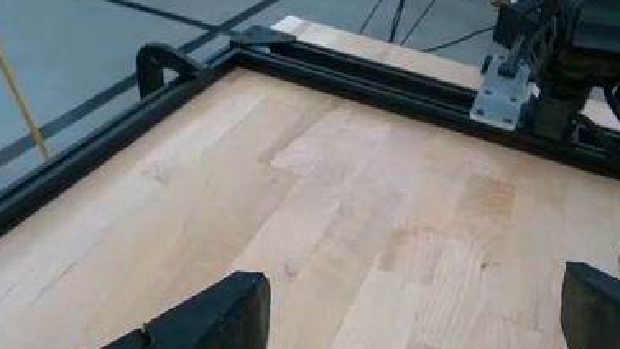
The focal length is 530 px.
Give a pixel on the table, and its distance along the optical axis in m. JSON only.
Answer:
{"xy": [393, 216], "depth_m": 0.451}

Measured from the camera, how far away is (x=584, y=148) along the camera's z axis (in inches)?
20.71

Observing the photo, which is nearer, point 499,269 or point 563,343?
point 563,343

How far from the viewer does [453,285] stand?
1.288 ft

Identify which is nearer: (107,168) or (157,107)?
(107,168)

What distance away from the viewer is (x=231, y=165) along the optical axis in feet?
1.607

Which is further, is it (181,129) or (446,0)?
(446,0)

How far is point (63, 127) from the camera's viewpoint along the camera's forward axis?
6.599 feet

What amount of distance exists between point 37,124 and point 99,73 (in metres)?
0.419

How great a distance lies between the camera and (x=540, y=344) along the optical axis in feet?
1.154

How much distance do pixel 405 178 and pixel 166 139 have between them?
0.742 feet

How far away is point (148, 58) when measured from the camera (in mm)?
593

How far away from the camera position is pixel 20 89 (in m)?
2.205

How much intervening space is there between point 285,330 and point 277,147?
21.1 cm

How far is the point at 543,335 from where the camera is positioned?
1.179 feet

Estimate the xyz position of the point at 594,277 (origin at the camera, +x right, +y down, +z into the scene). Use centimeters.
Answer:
(5.1, 1.8, 9.0)

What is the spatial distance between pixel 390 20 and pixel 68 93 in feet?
5.733

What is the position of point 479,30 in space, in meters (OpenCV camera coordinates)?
(0.993, -0.841, 3.045)
